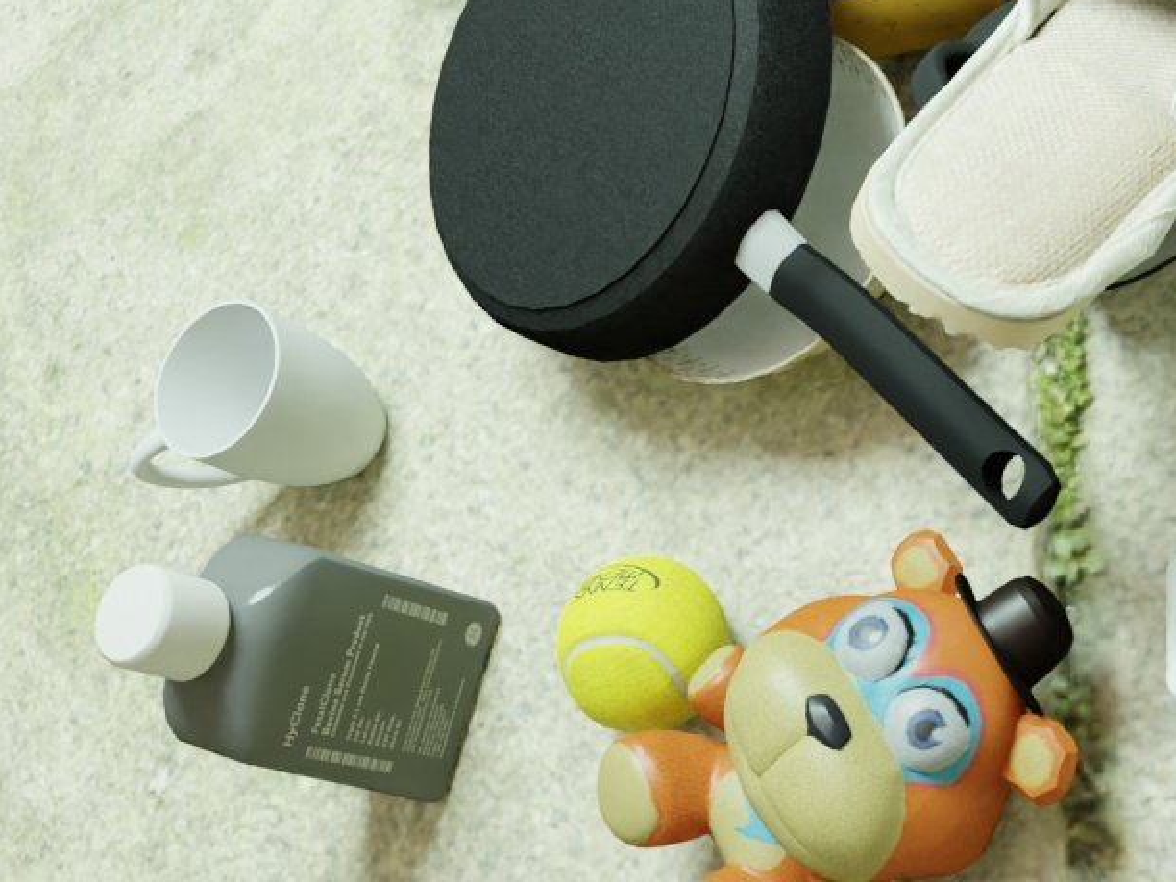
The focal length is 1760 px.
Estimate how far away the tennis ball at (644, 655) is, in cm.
66.7
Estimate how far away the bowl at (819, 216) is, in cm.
70.4
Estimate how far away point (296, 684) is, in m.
0.655
